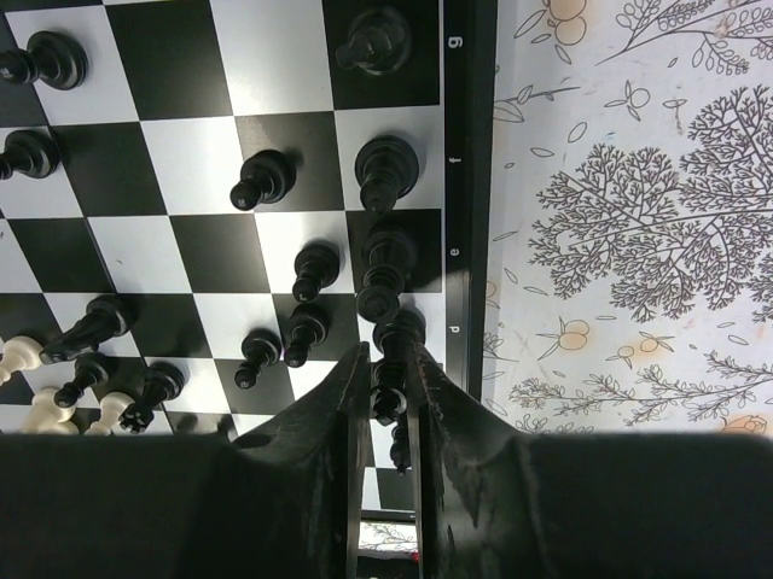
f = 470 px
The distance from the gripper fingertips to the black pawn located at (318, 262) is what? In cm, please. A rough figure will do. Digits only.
4
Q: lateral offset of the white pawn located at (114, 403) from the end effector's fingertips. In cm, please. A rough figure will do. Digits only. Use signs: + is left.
12
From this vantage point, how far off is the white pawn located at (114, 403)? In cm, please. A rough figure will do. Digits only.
21
